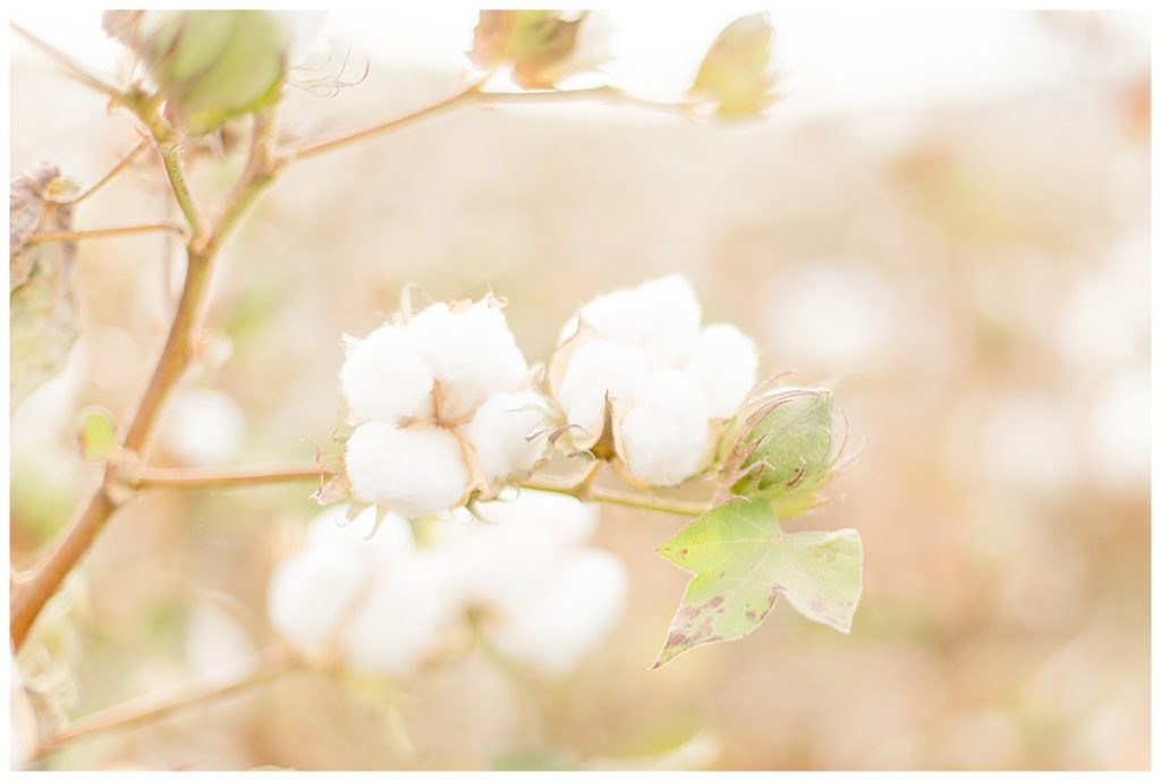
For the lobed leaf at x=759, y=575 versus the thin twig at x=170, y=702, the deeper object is the thin twig.
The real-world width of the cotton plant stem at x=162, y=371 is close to nine millimetres.
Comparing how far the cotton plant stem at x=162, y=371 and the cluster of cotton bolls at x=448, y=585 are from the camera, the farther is the cluster of cotton bolls.
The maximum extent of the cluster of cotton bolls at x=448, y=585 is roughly one hundred seventy-one millimetres.
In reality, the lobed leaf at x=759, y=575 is fifty-seven millimetres wide.
